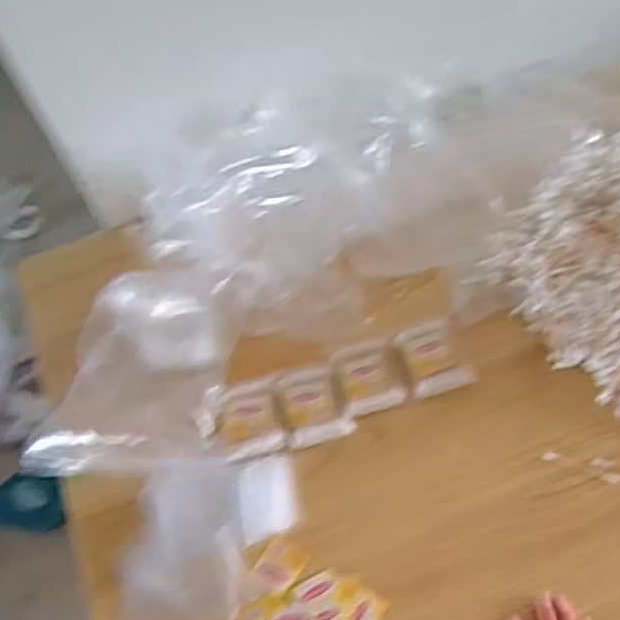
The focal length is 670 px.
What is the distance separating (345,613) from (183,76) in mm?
586

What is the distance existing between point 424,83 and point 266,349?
383mm

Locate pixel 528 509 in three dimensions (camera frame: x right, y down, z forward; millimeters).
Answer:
(193, 174, 552)

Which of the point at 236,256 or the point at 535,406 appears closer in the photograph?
the point at 535,406

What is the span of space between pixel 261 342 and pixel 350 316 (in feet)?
0.297

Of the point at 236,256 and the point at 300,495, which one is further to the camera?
the point at 236,256

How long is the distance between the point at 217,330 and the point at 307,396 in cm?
10.3

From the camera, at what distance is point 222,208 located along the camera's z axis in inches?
29.64

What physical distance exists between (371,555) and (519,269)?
318 mm

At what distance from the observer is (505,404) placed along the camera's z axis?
61.9cm

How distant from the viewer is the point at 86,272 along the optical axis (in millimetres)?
841

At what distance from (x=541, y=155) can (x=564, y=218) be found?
0.647ft

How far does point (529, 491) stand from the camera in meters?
0.558

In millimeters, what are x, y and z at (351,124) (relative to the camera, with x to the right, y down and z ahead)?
(59, -201, 863)

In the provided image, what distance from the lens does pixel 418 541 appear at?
1.818ft

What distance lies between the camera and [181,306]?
73.3 cm

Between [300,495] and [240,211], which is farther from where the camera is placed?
[240,211]

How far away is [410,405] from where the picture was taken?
2.058 feet

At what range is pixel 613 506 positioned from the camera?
1.789 feet

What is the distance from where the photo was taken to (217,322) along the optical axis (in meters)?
0.678

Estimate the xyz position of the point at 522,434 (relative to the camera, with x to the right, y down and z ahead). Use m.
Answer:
(0.200, 0.114, 0.601)
